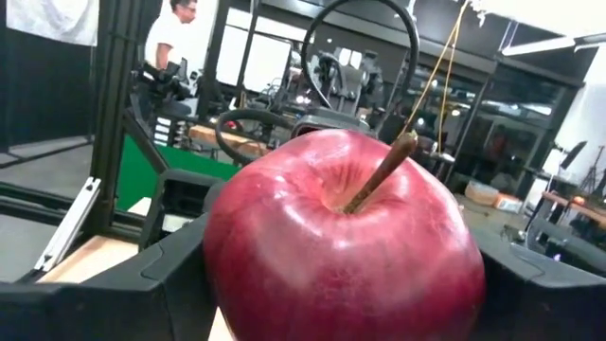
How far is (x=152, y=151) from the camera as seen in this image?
0.514 meters

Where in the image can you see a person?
(170, 43)

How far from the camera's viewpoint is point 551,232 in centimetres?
301.2

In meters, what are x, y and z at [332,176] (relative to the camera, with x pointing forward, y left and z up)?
(0.076, -0.008, -0.002)

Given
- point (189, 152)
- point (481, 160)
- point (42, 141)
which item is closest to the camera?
point (189, 152)

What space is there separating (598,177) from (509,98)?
1.605 m

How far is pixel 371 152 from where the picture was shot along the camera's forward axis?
0.080m

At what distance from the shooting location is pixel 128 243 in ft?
1.797

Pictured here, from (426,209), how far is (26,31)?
3.544 m

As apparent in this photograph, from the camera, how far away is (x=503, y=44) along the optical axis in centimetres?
431.4

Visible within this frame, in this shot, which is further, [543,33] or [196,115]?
[543,33]

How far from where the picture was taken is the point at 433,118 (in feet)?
15.224

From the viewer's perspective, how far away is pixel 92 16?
306.4cm

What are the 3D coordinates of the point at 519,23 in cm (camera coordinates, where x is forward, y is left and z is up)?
(418.7, -298.9, 198.8)

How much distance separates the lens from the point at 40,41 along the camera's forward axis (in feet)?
8.674

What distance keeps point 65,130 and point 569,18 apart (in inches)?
214.66

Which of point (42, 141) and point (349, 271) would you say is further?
point (42, 141)

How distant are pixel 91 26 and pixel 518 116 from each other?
18.612 feet
